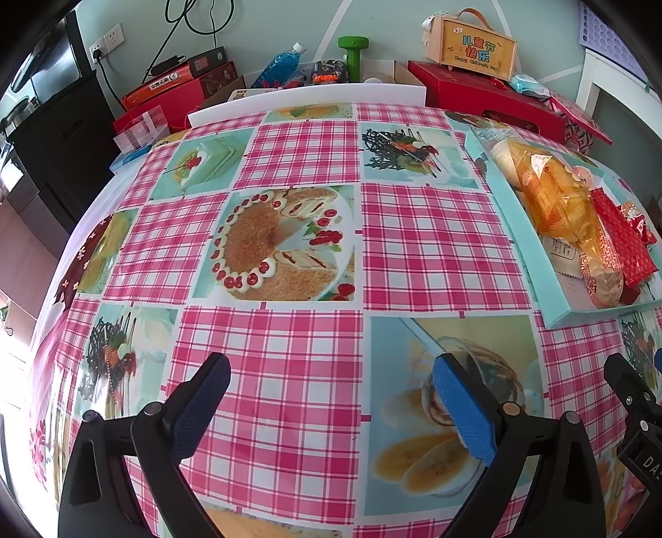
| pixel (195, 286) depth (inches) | 6.8 |
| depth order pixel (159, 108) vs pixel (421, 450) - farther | pixel (159, 108) |
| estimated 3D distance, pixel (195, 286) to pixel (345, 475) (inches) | 6.3 |
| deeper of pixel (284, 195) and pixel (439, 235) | pixel (284, 195) |
